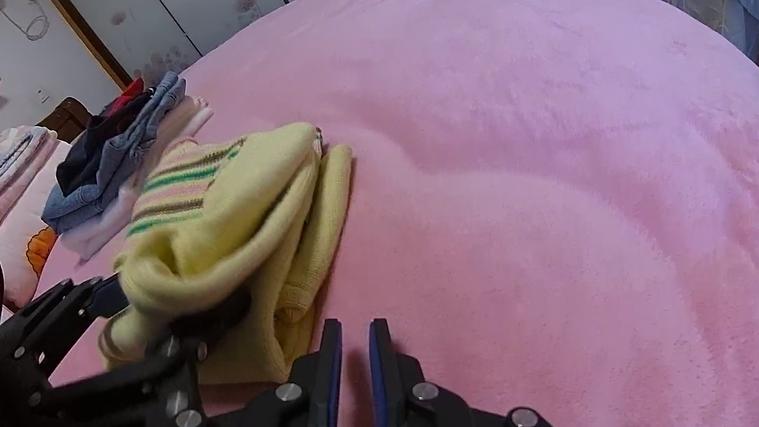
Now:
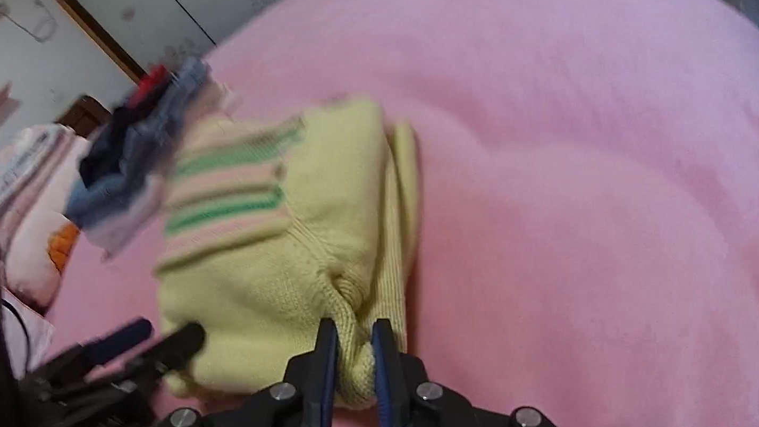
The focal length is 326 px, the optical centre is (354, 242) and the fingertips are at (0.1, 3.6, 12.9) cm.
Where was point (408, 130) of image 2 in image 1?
[344, 152]
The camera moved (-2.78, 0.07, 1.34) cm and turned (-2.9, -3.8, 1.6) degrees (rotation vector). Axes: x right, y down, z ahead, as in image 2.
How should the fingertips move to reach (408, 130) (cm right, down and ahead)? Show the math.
Same point in image 1: (344, 152)
Lens distortion: small
Corrected for the turn = (344, 152) rotated by (2.9, 3.8, -1.6) degrees = (363, 134)
Disparity in x = 363 − 408 = -45 px
Pixels from centre = 363 − 354 = 9 px
Depth = (focal length × move right − pixels from centre × move ahead) ÷ disparity = (326 × (-2.78) − 9 × 1.34) ÷ (-45) = (-906.28 − 12.06) ÷ (-45) = -918.34 ÷ (-45) = 20.4 cm
Right of the camera ≈ 3.6 cm
Down from the camera ≈ -7.4 cm
Offset = (right, down, depth) − fingertips = (3.6, -7.4, 20.4) − (0.1, 3.6, 12.9) = (3.5, -11.0, 7.5) cm
Would closing now pinch that exact spot? no
